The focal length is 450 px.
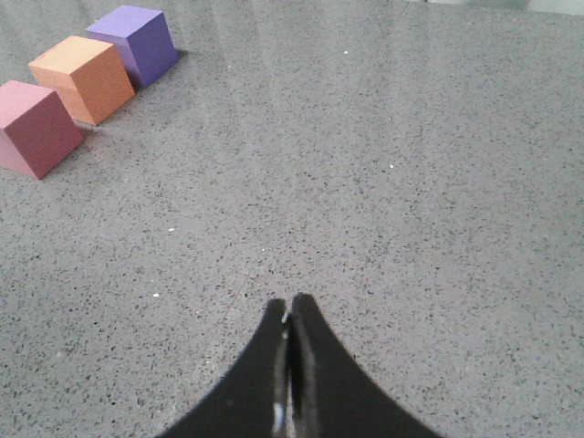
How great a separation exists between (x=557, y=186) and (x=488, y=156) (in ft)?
0.183

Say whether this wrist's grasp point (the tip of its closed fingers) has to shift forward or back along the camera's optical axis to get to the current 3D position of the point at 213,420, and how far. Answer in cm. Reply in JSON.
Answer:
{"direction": "back", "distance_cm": 5.1}

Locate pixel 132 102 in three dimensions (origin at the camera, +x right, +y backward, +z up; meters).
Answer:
(-0.168, -0.485, 0.114)

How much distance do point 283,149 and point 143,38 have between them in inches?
8.10

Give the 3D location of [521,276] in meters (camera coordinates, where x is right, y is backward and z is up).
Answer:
(0.152, -0.297, -0.044)

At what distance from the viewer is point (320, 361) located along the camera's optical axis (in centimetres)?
8.3

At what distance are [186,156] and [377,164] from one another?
0.173 metres

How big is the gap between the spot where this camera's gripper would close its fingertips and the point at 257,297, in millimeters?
194

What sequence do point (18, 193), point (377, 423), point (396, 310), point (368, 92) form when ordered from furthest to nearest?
point (368, 92)
point (18, 193)
point (396, 310)
point (377, 423)

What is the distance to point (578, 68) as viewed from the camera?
0.442 meters

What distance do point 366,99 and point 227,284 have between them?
0.784 ft

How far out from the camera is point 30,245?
0.361 metres

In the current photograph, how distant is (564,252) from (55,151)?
1.399 ft

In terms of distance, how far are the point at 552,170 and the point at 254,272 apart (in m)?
0.246

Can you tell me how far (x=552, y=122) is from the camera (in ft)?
1.291

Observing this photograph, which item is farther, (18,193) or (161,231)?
(18,193)

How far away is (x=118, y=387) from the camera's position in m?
0.276

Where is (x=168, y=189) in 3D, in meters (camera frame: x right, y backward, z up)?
(-0.104, -0.388, 0.017)

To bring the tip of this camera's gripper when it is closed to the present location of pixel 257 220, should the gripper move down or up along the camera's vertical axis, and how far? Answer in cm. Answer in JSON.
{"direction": "up", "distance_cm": 2.3}

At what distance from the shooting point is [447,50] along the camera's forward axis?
48.9 centimetres

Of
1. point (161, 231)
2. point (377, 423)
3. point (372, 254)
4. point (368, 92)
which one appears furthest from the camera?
point (368, 92)

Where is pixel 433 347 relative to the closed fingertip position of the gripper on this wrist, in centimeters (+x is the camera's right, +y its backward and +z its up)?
(8.4, -15.5, -5.1)

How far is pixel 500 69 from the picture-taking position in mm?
454

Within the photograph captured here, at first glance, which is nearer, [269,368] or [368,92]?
[269,368]

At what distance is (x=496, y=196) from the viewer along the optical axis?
0.344m

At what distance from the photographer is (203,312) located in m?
0.303

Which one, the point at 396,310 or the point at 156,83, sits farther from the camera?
the point at 156,83
